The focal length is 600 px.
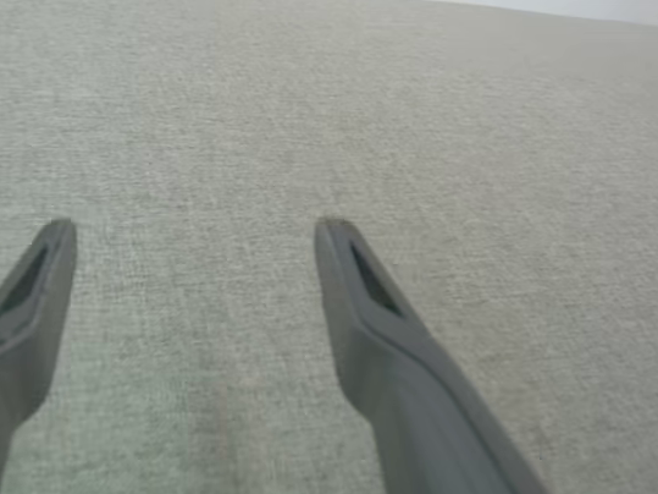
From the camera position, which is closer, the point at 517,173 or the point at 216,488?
the point at 216,488

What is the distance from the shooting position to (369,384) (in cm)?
8.6

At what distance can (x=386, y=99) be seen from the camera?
27.2 cm

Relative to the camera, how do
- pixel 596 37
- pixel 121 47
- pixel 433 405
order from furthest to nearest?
pixel 596 37 > pixel 121 47 > pixel 433 405

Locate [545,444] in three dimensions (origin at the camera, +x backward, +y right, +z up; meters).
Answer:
(-0.172, 0.053, -0.049)

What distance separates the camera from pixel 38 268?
0.086 meters

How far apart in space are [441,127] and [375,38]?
9.5cm

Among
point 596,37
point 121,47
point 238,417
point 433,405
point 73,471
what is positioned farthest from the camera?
point 596,37

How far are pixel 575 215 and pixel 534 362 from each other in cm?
8.1

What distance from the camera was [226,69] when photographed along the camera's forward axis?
0.823 feet

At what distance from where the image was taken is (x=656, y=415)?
19.3 centimetres

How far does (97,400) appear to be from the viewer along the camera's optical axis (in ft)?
0.430

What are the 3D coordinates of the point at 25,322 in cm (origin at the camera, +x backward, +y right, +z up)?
(-7.5, -4.0, -1.1)

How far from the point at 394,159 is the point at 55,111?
12.8 centimetres

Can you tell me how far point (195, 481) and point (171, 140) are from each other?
11.5cm

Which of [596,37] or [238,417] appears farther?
[596,37]

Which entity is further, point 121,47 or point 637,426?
point 121,47

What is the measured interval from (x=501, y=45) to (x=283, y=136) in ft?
0.723

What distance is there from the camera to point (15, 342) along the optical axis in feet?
0.237

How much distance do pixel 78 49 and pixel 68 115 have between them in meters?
0.053

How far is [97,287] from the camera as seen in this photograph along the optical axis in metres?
0.149

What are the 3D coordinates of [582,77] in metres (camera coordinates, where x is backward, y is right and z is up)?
(-0.377, 0.145, 0.099)

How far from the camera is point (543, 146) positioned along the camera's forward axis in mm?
283
